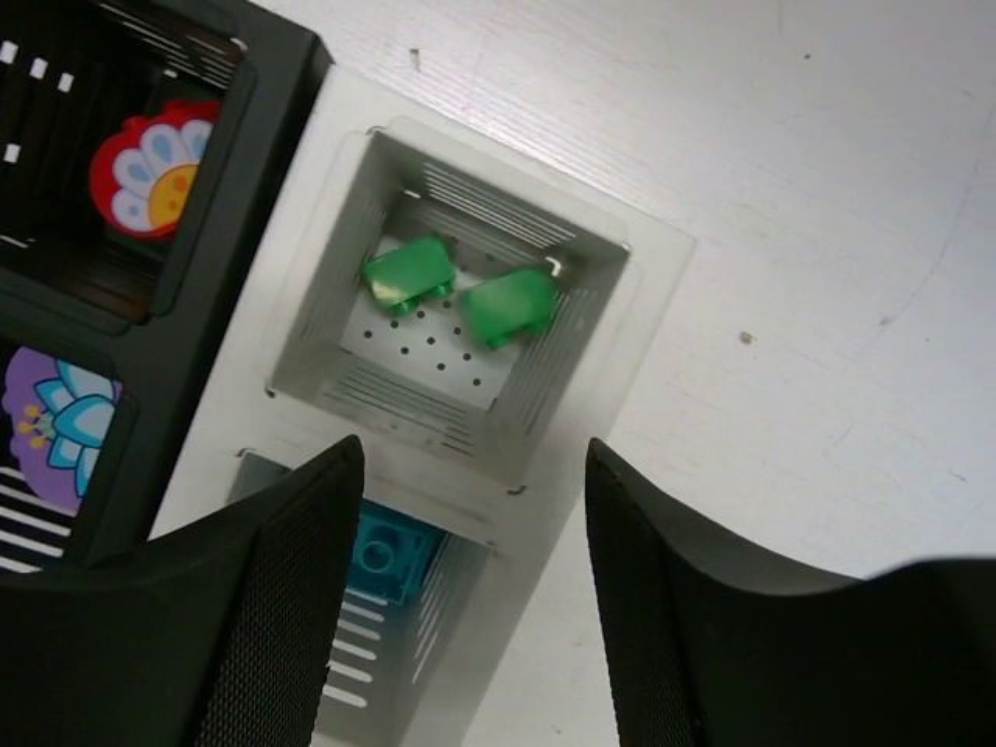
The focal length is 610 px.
hand lined up w/ the green block seen at x=514, y=302 to within 2 cm? Return a boolean.
false

The gripper tips — how far from the white bin seen at x=503, y=473?
3.4 cm

Would the green block seen at x=514, y=302 remain out ahead of the end effector after it moves 8 cm forward? Return a boolean.
true

